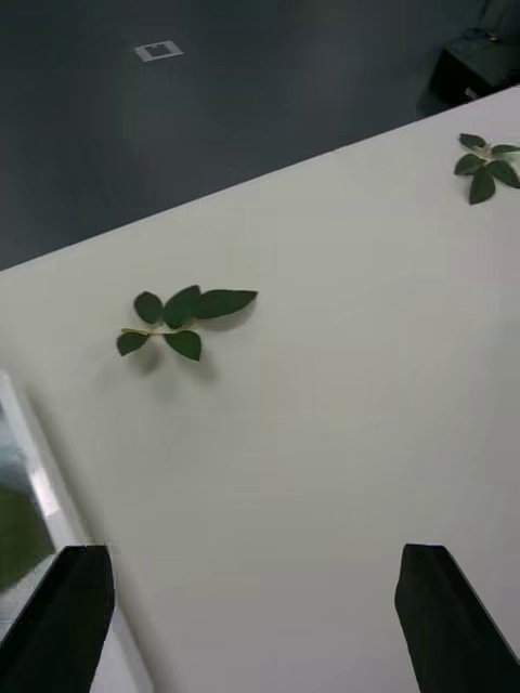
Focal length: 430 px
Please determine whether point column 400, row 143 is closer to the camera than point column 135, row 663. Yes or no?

No

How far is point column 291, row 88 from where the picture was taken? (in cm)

212.5 cm

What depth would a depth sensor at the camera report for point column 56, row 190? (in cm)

161.0 cm

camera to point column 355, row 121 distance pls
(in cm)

203.6 cm

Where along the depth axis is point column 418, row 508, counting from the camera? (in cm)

35.3 cm

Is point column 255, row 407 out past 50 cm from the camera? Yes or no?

No

